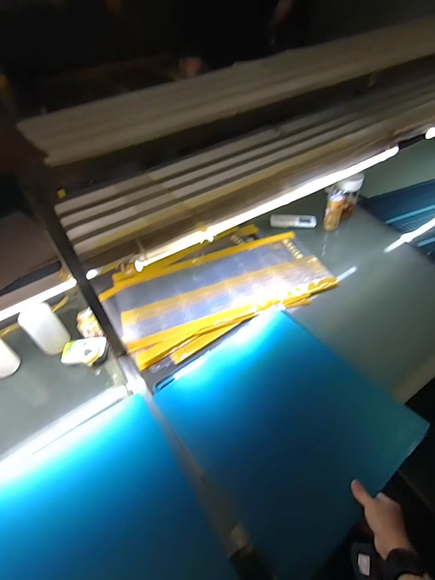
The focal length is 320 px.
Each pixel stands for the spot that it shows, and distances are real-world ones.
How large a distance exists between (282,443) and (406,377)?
0.350 metres

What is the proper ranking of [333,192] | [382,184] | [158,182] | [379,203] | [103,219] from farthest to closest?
[382,184] → [379,203] → [333,192] → [158,182] → [103,219]

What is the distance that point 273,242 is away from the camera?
1.104 m

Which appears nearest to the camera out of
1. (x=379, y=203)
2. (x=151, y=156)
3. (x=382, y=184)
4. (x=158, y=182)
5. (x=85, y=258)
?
(x=85, y=258)

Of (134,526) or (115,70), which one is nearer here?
(134,526)

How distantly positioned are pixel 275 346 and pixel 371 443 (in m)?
0.346

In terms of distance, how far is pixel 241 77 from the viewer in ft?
2.655

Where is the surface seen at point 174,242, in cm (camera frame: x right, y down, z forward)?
(-9.5, -10.6, 71.7)

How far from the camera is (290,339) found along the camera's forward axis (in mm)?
957

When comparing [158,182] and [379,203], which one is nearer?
[158,182]

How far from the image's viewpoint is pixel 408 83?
3.778ft

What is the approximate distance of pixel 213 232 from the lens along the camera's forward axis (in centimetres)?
76.3

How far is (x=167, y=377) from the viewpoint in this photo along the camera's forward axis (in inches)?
31.39

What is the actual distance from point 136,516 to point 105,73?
2360 millimetres

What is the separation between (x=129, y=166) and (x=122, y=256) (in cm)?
42.3

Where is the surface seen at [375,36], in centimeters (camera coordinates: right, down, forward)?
(49.3, -79.2, 100.6)

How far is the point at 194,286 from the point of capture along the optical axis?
40.52 inches

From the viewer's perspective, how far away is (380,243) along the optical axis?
1305 millimetres

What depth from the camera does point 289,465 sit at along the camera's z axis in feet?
2.646

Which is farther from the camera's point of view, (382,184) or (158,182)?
(382,184)

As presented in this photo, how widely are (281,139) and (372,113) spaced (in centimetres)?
32.8

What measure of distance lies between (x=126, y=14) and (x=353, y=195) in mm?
1822

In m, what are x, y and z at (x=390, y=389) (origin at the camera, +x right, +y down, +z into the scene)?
(0.411, 0.236, 0.765)
